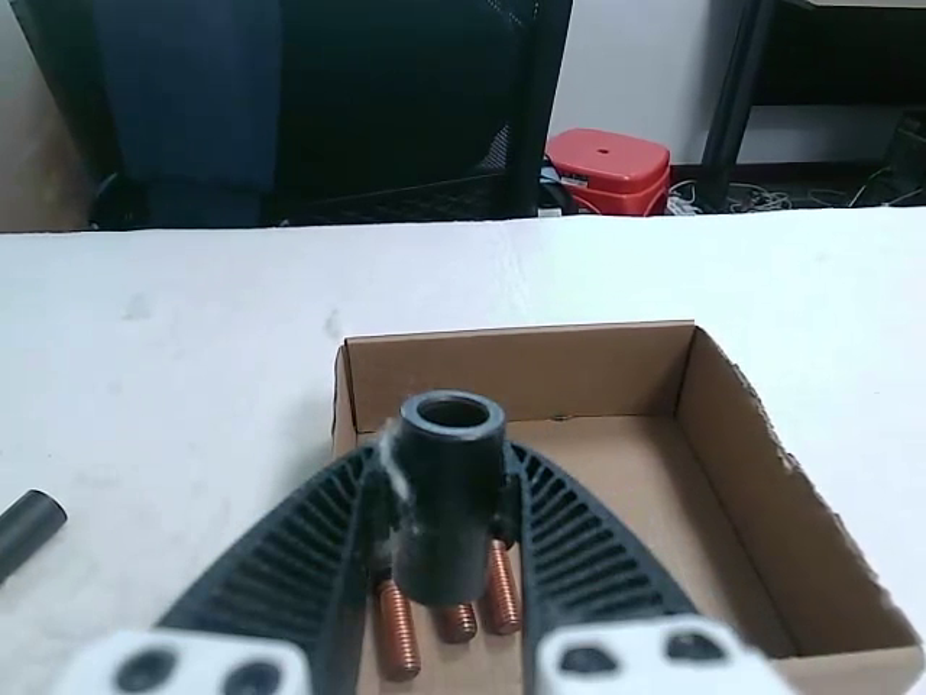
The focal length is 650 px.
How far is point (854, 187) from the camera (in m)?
1.837
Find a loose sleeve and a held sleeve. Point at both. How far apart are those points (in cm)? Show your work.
Loose sleeve: pixel (25, 527), depth ≈ 22.8 cm
Held sleeve: pixel (446, 491), depth ≈ 11.7 cm
Offset in the image plane ≈ 15.7 cm
Depth offset = 22.8 - 11.7 = 11.1 cm
Distance = sqrt(offset in the image plane^2 + depth offset^2) = sqrt(15.7^2 + 11.1^2) = 19.2 cm
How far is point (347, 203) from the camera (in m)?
0.624
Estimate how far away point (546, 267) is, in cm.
40.2
